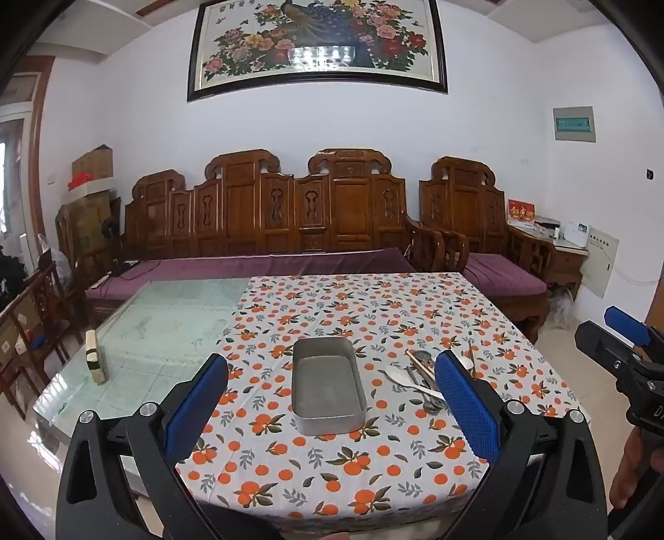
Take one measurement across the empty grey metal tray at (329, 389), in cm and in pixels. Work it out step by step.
Real size ≈ 13.7 cm
Edges: (291, 388), (361, 383)
Size in the image = sqrt((361 - 291)^2 + (388 - 383)^2) = 70 px
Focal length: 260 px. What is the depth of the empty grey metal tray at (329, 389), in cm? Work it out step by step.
Distance = focal length * real size / size in the image = 260 * 13.7 / 70 = 50.9 cm
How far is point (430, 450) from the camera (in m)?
0.332
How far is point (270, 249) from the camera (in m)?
1.580
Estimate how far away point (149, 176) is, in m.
1.441
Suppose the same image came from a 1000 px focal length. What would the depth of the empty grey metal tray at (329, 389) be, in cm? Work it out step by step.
Distance = focal length * real size / size in the image = 1000 * 13.7 / 70 = 195.7 cm
